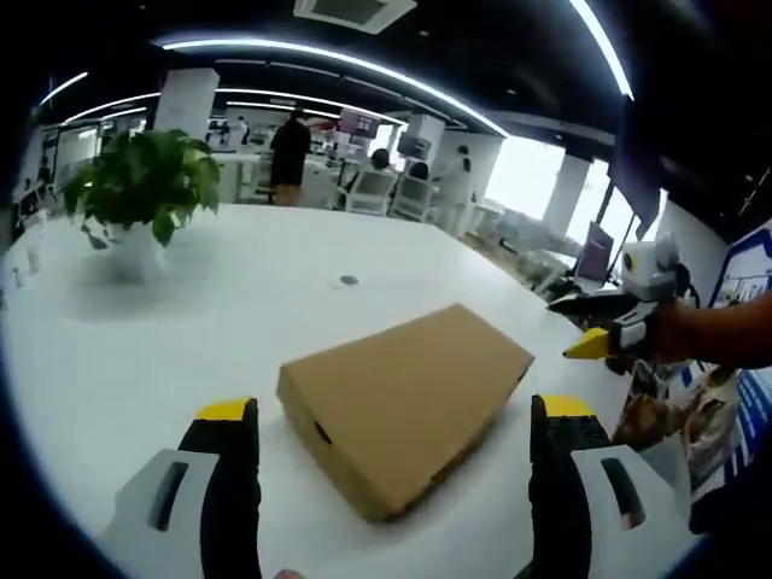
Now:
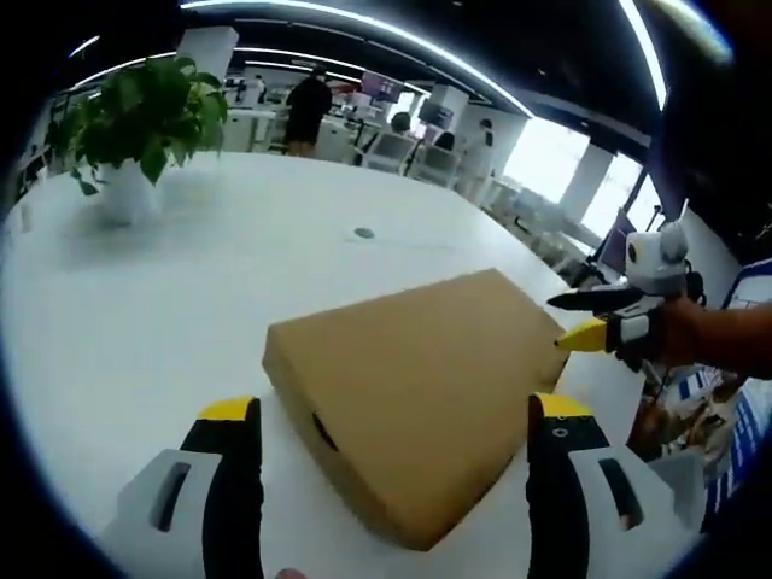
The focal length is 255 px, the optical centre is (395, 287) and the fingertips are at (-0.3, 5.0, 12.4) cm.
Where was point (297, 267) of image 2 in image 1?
[294, 314]
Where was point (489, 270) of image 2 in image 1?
[455, 305]
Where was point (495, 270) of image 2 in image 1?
[459, 305]
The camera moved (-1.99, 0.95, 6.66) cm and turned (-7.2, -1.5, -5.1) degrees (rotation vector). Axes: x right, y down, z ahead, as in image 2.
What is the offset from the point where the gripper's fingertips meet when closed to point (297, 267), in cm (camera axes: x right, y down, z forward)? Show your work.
Match in image 1: (294, 314)
Lens distortion: small
With the camera's turn undone = (294, 314) rotated by (7.2, 1.5, 5.1) degrees = (301, 273)
Parallax in y = 273 - 267 = 6 px, too small to triangulate
Estimated depth: about 33.9 cm
Right of the camera: about -13.8 cm
Down from the camera: about -2.8 cm
Offset = (right, down, depth) - fingertips = (-13.8, -2.8, 33.9) - (-0.3, 5.0, 12.4) = (-13.5, -7.8, 21.5) cm
Would the fingertips close on that exact spot? no
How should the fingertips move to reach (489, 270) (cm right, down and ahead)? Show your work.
Match in image 1: (455, 305)
Lens distortion: too large to triangulate
Estimated depth: about 31.2 cm
Right of the camera: about 12.0 cm
Down from the camera: about -2.1 cm
Offset = (right, down, depth) - fingertips = (12.0, -2.1, 31.2) - (-0.3, 5.0, 12.4) = (12.3, -7.1, 18.8) cm
Would the fingertips close on that exact spot? no
